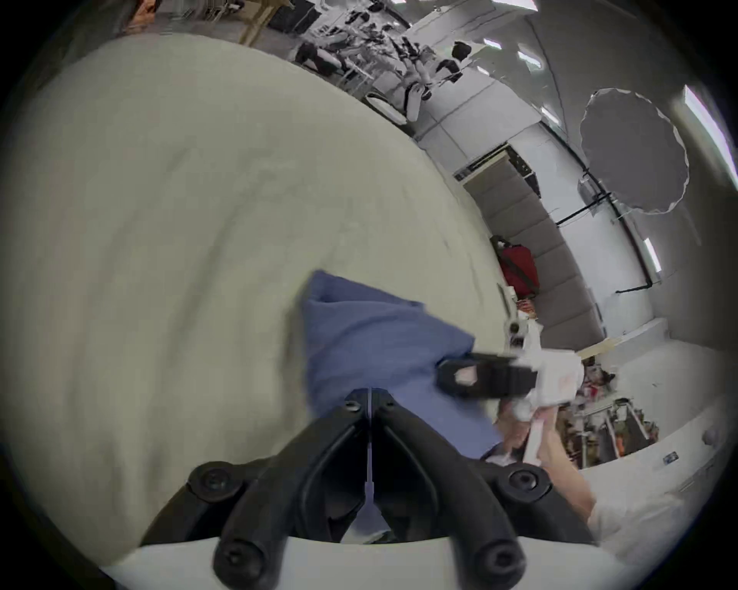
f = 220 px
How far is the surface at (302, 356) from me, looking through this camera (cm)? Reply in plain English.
The z-distance from the camera to the surface at (302, 356) is 15.2 centimeters.
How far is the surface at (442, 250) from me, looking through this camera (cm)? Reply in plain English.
The z-distance from the camera to the surface at (442, 250) is 42.4 centimeters.
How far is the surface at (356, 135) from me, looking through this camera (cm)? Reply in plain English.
The z-distance from the camera to the surface at (356, 135) is 41.7 centimeters.
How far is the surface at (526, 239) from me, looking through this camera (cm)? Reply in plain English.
The z-distance from the camera to the surface at (526, 239) is 87.3 centimeters.
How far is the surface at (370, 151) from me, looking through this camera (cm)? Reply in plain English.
The z-distance from the camera to the surface at (370, 151) is 41.7 centimeters.
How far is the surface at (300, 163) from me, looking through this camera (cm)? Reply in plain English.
The z-distance from the camera to the surface at (300, 163) is 24.1 centimeters.
